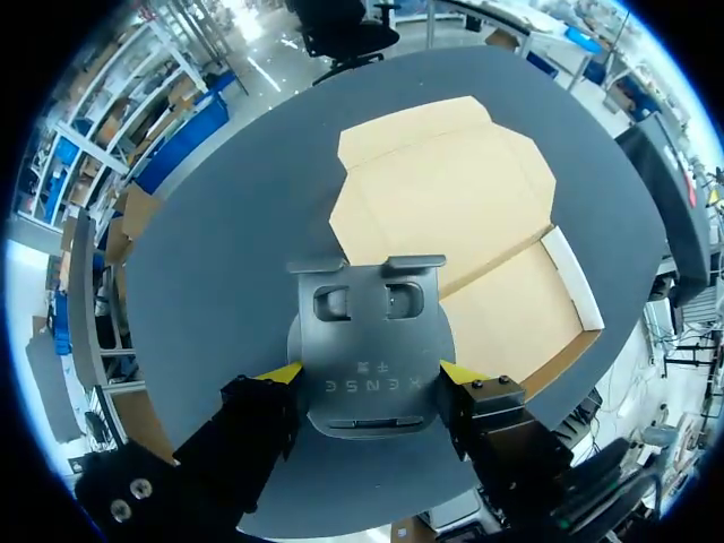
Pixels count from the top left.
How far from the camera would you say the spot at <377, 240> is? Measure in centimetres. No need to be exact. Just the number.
21
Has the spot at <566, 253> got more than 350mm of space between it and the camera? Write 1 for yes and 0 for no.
0
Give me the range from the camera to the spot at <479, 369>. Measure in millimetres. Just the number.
235
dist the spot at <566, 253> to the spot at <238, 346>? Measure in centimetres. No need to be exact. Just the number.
43
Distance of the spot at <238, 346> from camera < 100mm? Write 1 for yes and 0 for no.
0
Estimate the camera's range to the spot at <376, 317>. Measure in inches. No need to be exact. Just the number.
4
